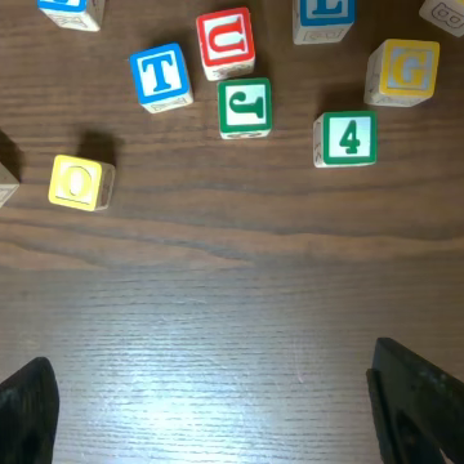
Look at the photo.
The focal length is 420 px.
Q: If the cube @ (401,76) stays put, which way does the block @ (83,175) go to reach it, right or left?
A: Right.
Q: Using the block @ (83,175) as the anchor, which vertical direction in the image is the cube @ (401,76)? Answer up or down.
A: Up.
